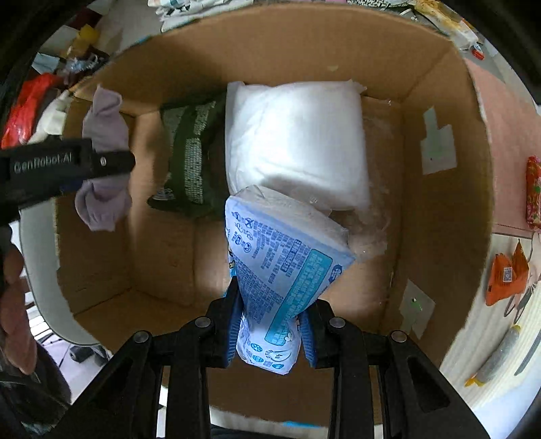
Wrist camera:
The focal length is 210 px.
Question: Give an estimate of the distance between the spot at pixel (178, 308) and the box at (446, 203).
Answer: roughly 27 cm

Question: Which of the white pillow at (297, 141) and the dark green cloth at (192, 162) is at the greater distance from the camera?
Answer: the dark green cloth

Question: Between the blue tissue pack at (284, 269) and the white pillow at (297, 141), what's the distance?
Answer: roughly 9 cm

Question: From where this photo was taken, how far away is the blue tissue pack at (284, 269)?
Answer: roughly 9 cm

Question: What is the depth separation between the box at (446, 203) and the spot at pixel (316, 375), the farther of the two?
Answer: roughly 4 cm

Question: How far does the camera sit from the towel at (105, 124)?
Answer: roughly 11 cm

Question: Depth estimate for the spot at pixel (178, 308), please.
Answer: roughly 22 cm

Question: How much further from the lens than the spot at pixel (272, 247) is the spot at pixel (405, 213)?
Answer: roughly 6 cm

